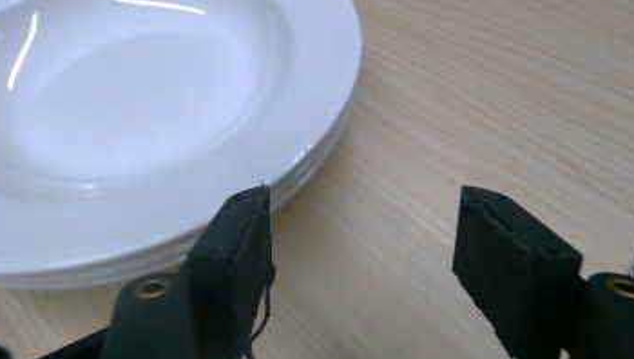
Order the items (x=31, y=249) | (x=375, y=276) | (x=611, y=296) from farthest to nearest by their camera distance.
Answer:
1. (x=375, y=276)
2. (x=31, y=249)
3. (x=611, y=296)

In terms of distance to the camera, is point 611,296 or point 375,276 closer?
point 611,296

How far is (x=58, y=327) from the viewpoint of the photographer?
0.508 ft

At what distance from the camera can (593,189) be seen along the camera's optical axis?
0.182 meters

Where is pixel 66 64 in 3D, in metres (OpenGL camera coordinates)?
(-0.136, 0.062, -0.218)

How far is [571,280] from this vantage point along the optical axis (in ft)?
0.218

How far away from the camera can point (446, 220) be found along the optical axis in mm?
175

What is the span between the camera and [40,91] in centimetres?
20.9

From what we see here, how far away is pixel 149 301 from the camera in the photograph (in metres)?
0.063

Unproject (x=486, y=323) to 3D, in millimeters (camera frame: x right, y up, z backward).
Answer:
(66, -56, -149)

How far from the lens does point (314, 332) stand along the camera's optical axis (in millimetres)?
150

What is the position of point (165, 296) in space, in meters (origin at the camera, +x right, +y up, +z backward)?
(-0.025, -0.019, -0.064)

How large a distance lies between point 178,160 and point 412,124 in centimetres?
11.9

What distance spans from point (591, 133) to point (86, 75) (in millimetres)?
270

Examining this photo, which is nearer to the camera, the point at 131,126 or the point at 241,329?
the point at 241,329

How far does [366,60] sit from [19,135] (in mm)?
185

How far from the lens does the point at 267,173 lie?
0.467 ft

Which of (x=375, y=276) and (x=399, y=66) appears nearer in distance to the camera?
(x=375, y=276)

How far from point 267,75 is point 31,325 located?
0.483 feet

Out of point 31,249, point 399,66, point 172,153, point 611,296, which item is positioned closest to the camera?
point 611,296

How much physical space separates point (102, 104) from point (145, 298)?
0.575 feet

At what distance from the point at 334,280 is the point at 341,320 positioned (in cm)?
1.6

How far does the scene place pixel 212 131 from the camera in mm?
194
